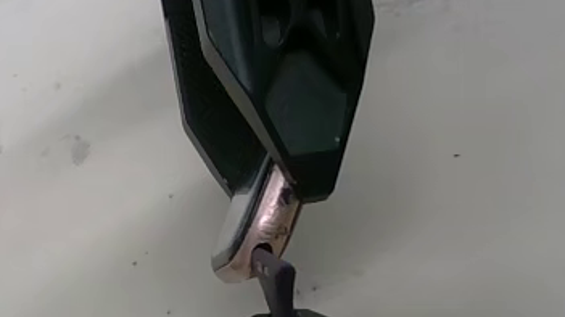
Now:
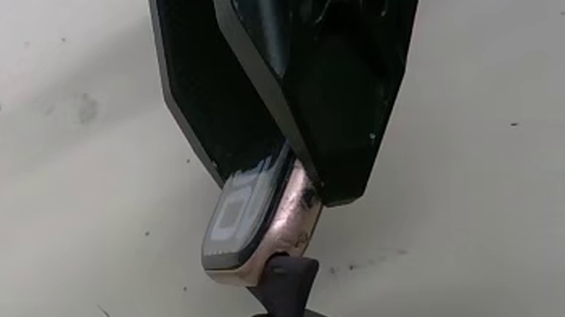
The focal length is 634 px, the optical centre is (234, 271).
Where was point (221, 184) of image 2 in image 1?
moved
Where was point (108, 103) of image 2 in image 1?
[99, 144]
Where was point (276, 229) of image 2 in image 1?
moved
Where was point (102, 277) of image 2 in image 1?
[95, 304]
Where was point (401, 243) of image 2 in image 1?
[358, 265]
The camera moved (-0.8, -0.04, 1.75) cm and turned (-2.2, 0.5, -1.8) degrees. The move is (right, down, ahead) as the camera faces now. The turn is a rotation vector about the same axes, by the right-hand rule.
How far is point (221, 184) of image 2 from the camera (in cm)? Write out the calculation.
Same point in image 1: it moved, so can't triangulate
Depth by eye ≈ 12.5 cm
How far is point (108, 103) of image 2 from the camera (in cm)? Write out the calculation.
Same point in image 1: (99, 144)
Lens distortion: small
Corrected for the turn = (99, 144) rotated by (2.2, -0.5, 1.8) degrees = (97, 114)
Shift in x = 97 - 108 = -11 px
Pixels from centre = 97 - 234 = -137 px
Depth = (focal length · move right - pixels from centre · move ahead) / shift = (634 · (-0.8) - (-137) · 1.75) / (-11) = (-507.2 - (-239.75)) / (-11) = -267.45 / (-11) = 24.3 cm
